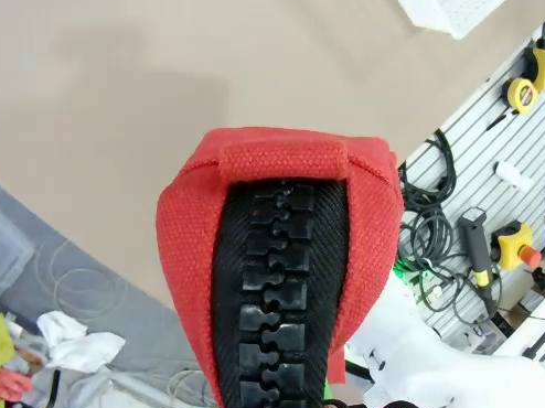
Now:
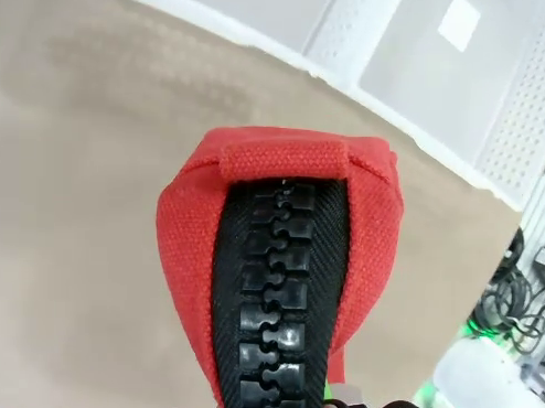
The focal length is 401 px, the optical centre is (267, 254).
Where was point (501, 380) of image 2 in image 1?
[402, 310]
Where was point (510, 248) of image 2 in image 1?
[438, 186]
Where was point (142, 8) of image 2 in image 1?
out of view
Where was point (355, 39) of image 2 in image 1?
out of view
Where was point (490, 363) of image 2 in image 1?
[393, 292]
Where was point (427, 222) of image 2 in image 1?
[363, 40]
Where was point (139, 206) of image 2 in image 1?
out of view
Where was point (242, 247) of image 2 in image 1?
on the gripper
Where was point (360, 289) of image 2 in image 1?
on the gripper
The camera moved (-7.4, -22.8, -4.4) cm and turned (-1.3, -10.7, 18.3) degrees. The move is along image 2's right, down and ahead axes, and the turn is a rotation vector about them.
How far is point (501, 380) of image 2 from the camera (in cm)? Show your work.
Match in image 1: (402, 310)
Lens distortion: too large to triangulate
Depth ≈ 57.6 cm
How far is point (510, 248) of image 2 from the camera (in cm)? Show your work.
Match in image 1: (438, 186)
Lens distortion: too large to triangulate
Depth ≈ 62.3 cm
